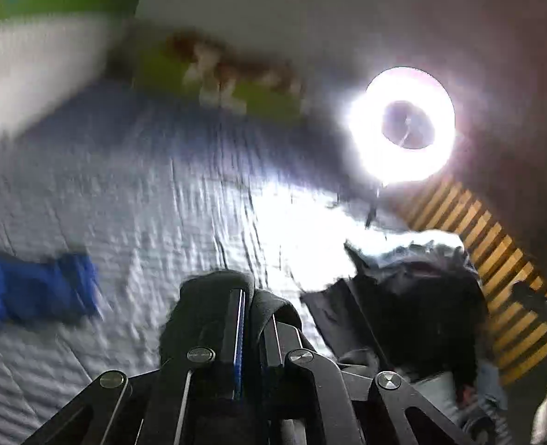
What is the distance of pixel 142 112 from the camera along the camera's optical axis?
95.6 cm

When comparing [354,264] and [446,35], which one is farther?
[446,35]

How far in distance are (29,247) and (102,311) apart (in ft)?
0.655

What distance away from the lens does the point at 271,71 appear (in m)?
1.280

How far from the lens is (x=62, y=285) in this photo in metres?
0.338

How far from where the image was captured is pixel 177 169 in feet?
2.398

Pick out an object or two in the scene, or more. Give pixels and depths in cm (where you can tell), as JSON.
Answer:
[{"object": "pants", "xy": [197, 306]}, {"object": "folded blue garment", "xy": [35, 292], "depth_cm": 31.2}, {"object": "wooden slats", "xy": [503, 278]}, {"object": "ring light", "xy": [406, 125]}]

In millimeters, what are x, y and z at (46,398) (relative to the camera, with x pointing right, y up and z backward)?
(-289, -232, -231)

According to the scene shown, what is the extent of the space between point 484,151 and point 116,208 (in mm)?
1194

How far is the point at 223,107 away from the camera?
128.0cm

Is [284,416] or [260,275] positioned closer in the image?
[284,416]

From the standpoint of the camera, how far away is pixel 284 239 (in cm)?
66.7

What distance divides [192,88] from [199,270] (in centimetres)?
107.3

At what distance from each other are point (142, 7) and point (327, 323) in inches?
71.25

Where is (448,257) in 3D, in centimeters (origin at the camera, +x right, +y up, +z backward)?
(41.1, -8.0, -58.0)

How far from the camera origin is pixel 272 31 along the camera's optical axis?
1426 mm

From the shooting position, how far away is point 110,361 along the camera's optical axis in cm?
31.9

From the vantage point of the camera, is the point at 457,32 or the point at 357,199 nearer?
the point at 357,199
